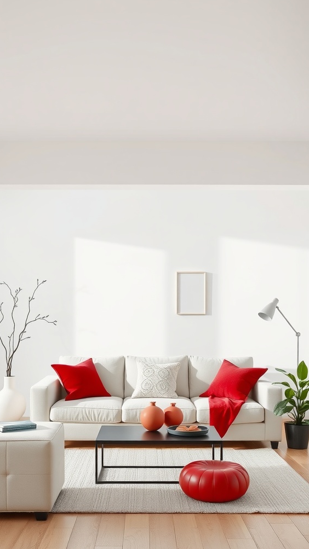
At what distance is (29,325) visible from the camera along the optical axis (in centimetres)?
632

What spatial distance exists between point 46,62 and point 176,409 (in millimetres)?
2767

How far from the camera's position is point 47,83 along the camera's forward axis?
11.6ft

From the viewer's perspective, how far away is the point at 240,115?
4.14m

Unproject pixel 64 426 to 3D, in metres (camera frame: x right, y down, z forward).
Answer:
(-0.84, 1.43, 4.93)

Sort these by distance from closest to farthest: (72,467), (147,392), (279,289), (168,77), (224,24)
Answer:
(224,24), (168,77), (72,467), (147,392), (279,289)

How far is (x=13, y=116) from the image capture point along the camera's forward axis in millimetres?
4205

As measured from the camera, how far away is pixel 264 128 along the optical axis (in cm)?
445

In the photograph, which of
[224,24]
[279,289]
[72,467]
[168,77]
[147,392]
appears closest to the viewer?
[224,24]

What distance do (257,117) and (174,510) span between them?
2960 millimetres

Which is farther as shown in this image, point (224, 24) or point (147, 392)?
point (147, 392)

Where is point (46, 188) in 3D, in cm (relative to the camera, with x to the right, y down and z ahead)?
(-103, -82, 502)

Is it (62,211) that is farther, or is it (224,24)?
(62,211)

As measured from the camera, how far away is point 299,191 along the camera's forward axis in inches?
249

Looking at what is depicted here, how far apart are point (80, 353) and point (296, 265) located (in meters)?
2.77

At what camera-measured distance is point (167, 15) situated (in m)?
2.65

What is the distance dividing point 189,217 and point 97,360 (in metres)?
2.03

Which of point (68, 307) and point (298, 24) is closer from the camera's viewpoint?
point (298, 24)

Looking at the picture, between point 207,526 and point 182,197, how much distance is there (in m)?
4.00

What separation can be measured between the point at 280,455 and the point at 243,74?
3285 millimetres

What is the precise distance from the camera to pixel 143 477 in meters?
4.13

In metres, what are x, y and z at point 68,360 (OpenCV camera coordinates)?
(-0.92, 0.93, 5.66)

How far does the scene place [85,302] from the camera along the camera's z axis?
20.7ft
